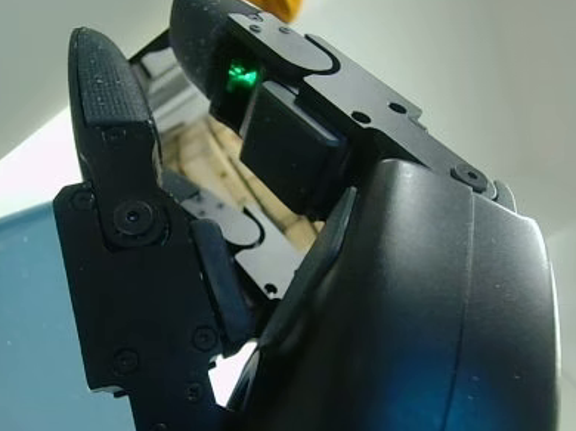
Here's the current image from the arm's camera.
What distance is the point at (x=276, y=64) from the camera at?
Roughly 10.3 cm
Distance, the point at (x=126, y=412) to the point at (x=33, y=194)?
Roughly 15.9 cm
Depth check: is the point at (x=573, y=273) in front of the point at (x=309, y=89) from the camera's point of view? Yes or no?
No
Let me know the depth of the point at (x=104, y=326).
Roughly 7.2 cm
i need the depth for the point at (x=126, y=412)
Roughly 24.2 cm
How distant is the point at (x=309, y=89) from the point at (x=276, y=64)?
Roughly 1.0 cm
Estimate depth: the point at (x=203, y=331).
Roughly 7.4 cm
